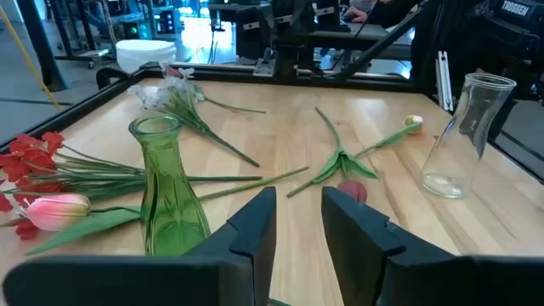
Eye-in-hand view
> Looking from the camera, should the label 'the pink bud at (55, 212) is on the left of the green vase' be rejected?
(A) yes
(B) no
B
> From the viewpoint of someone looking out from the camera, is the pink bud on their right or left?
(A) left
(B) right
A
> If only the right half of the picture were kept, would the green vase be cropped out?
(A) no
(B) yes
B
